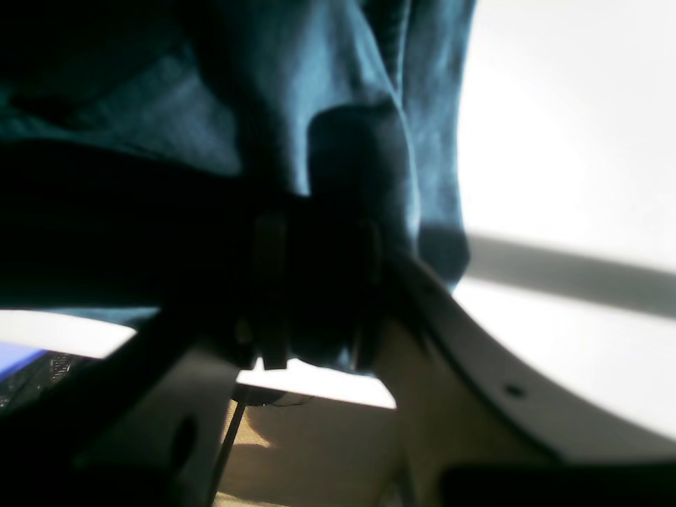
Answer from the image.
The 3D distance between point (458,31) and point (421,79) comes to 20 millimetres.
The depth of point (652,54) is 118 millimetres.
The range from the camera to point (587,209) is 129 millimetres.
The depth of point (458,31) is 110 millimetres.
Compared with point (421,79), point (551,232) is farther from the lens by 26 millimetres.
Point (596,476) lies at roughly 41 millimetres from the camera.
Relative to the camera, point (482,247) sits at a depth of 132 millimetres.
